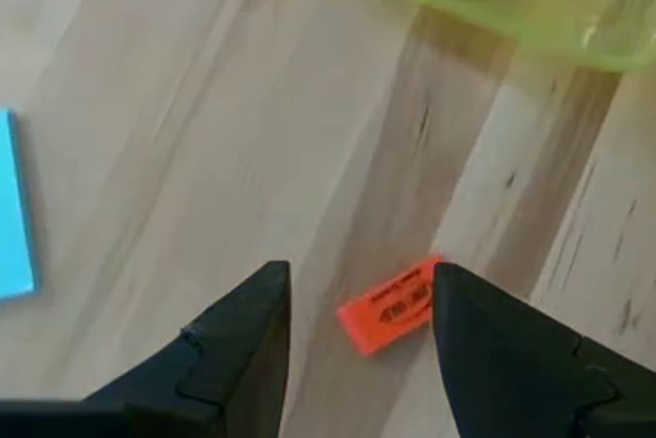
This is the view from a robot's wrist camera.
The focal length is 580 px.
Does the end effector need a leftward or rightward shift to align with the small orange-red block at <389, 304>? Looks like right.
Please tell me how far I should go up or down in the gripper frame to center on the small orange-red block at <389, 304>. Shift 6.2 centimeters down.
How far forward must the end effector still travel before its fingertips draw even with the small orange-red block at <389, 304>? Still 9.8 centimeters.
